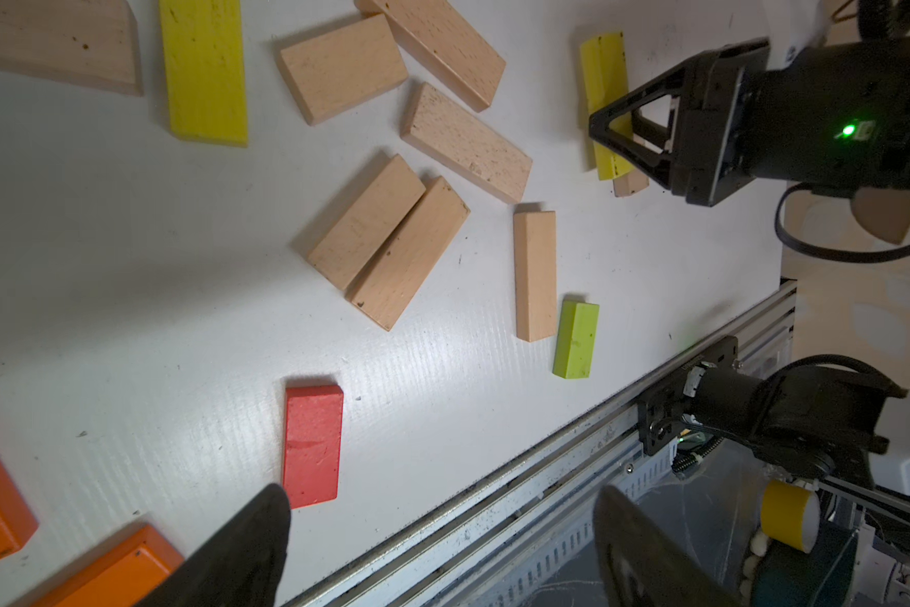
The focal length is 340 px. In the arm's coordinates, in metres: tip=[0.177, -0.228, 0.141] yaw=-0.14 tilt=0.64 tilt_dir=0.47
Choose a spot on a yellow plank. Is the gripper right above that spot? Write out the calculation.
Yellow plank: pixel (201, 24)
Going straight down, the gripper lands at: (332, 379)
Error right in the picture ≈ -0.050 m
Error up in the picture ≈ 0.154 m
Picture right, in the arm's axes = (cos(yaw), sin(yaw)) = (cos(-0.14), sin(-0.14)) = (0.990, -0.140)
Picture up, in the arm's axes = (-sin(yaw), cos(yaw)) = (0.140, 0.990)
Move = error right × picture right + error up × picture up = -0.050 × (0.990, -0.140) + 0.154 × (0.140, 0.990) = (-0.028, 0.159) m
Goal = tip + move = (0.177, -0.228) + (-0.028, 0.159) = (0.149, -0.069) m
Distance to move = √((-0.028)² + 0.159²) = 0.161 m
Lined up (within 0.02 m)? 0.161 ≥ 0.02, so no
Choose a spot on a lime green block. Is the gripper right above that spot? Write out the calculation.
Lime green block: pixel (579, 314)
Going straight down, the gripper lands at: (332, 379)
Error right in the picture ≈ 0.193 m
Error up in the picture ≈ 0.023 m
Picture right, in the arm's axes = (cos(yaw), sin(yaw)) = (cos(-0.14), sin(-0.14)) = (0.990, -0.140)
Picture up, in the arm's axes = (-sin(yaw), cos(yaw)) = (0.140, 0.990)
Move = error right × picture right + error up × picture up = 0.193 × (0.990, -0.140) + 0.023 × (0.140, 0.990) = (0.194, -0.004) m
Goal = tip + move = (0.177, -0.228) + (0.194, -0.004) = (0.371, -0.232) m
Distance to move = √(0.194² + (-0.004)²) = 0.194 m
Lined up (within 0.02 m)? 0.194 ≥ 0.02, so no
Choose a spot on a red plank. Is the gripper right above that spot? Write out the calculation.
Red plank: pixel (315, 404)
Going straight down, the gripper lands at: (332, 379)
Error right in the picture ≈ -0.011 m
Error up in the picture ≈ -0.009 m
Picture right, in the arm's axes = (cos(yaw), sin(yaw)) = (cos(-0.14), sin(-0.14)) = (0.990, -0.140)
Picture up, in the arm's axes = (-sin(yaw), cos(yaw)) = (0.140, 0.990)
Move = error right × picture right + error up × picture up = -0.011 × (0.990, -0.140) + (-0.009) × (0.140, 0.990) = (-0.012, -0.007) m
Goal = tip + move = (0.177, -0.228) + (-0.012, -0.007) = (0.165, -0.235) m
Distance to move = √((-0.012)² + (-0.007)²) = 0.014 m
Lined up (within 0.02 m)? 0.014 < 0.02, so yes
